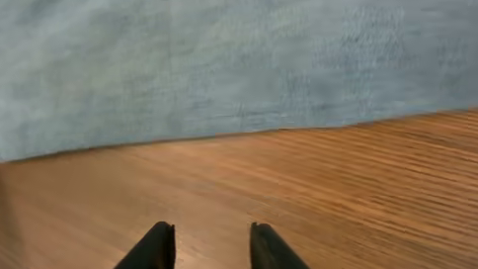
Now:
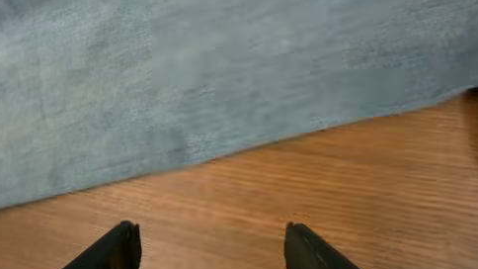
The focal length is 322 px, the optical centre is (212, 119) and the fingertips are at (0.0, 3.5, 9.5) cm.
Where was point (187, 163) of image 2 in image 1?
[333, 124]
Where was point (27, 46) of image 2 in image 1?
out of view
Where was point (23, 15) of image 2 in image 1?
out of view
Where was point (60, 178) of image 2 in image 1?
[180, 122]
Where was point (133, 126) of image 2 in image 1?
[274, 74]
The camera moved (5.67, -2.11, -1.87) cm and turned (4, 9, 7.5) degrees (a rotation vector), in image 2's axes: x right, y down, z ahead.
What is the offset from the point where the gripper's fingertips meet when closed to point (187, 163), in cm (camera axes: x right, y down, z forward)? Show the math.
Match in image 1: (333, 124)
Lens distortion: small
With the camera's turn undone = (333, 124) rotated by (-4, -9, -7.5) degrees = (279, 134)
Shift in x = 279 - 187 = 92 px
Pixels from centre = 279 - 212 = 67 px
Depth = (focal length * move right - pixels from centre * move ahead) / shift = (322 * 5.67 - 67 * (-1.87)) / 92 = (1825.74 - (-125.29)) / 92 = 1951.03 / 92 = 21.2 cm
Right of the camera = (x - centre x) * depth / focal length = (187 - 212) * 21.2 / 322 = -1.6 cm
Down from the camera = (y - centre y) * depth / focal length = (163 - 119) * 21.2 / 322 = 2.9 cm
From the fingertips = (right, down, depth) - fingertips = (-1.6, 2.9, 21.2) - (0.0, 3.5, 9.5) = (-1.6, -0.6, 11.7) cm
Between the fingers? no
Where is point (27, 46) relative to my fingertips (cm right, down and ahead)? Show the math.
Match in image 1: out of view, so can't triangulate
Depth ≈ 24.8 cm
Right of the camera ≈ -14.4 cm
Down from the camera ≈ -5.7 cm
From the fingertips = (right, down, depth) - fingertips = (-14.4, -5.7, 24.8) - (0.0, 3.5, 9.5) = (-14.4, -9.2, 15.3) cm
Between the fingers? no
